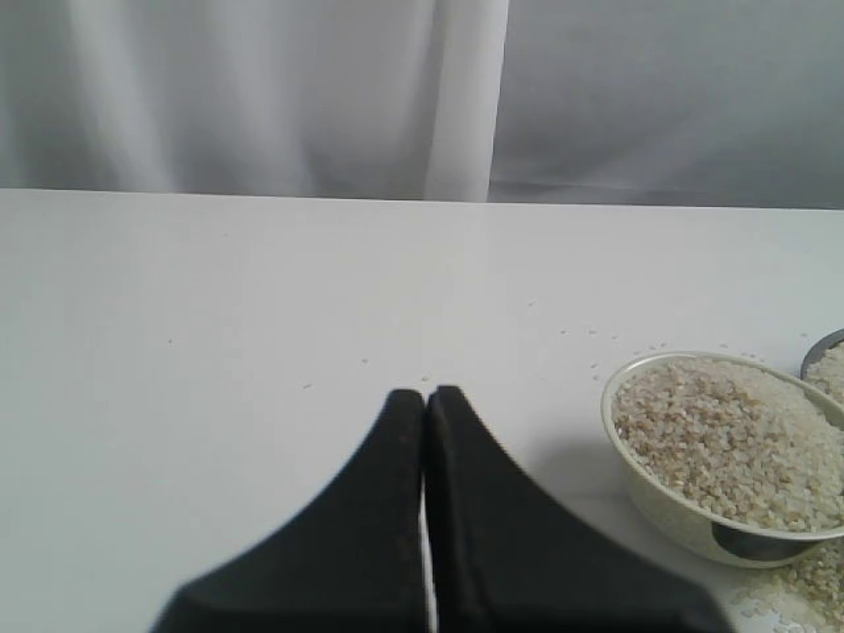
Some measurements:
The distance from the fingertips to the bowl at column 623, row 442 is 21.8 cm.
